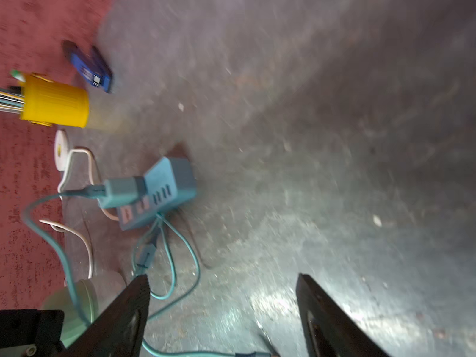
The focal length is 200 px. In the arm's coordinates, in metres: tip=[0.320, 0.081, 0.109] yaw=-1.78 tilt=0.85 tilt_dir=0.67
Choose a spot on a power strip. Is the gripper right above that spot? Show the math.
Power strip: at (169, 180)
Where the gripper would land: (299, 243)
Offset right in the picture: about -0.136 m
Offset up in the picture: about 0.049 m
Picture right, in the arm's axes = (cos(yaw), sin(yaw)) = (cos(-1.78), sin(-1.78)) = (-0.208, -0.978)
Picture up, in the arm's axes = (-sin(yaw), cos(yaw)) = (0.978, -0.208)
Move = offset right * picture right + offset up * picture up = -0.136 * (-0.208, -0.978) + 0.049 * (0.978, -0.208) = (0.076, 0.123) m
New position = tip + move = (0.320, 0.081) + (0.076, 0.123) = (0.396, 0.204) m
Distance to move = sqrt(0.076^2 + 0.123^2) = 0.145 m
Lined up (within 0.02 m)? 0.145 >= 0.02, so no
